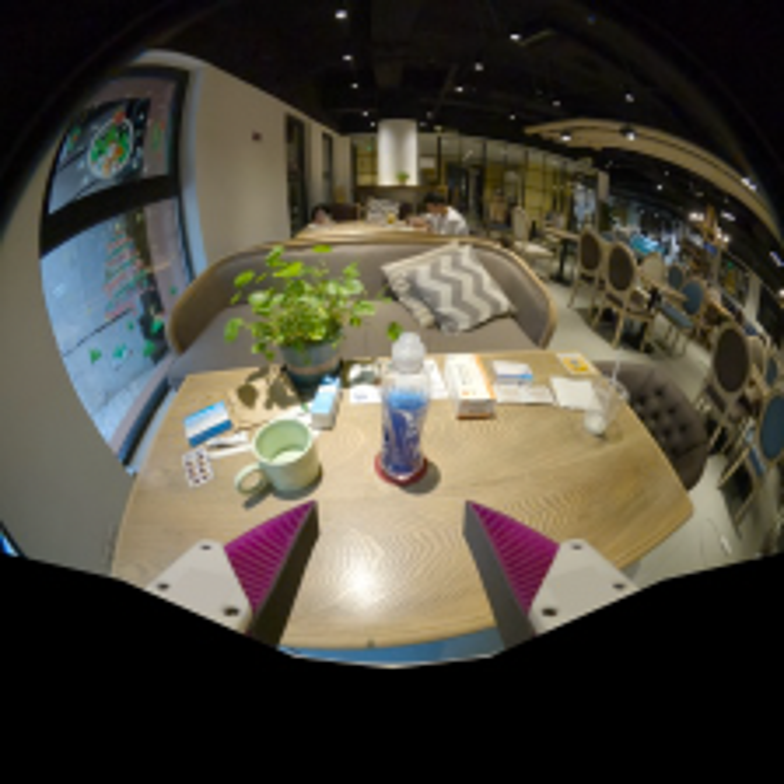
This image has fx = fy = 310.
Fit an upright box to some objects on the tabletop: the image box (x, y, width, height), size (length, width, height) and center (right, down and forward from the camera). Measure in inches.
green mug: [234, 420, 84, 74], [6.1, 4.1, 3.0], [-7.5, 4.1, 18.6] in

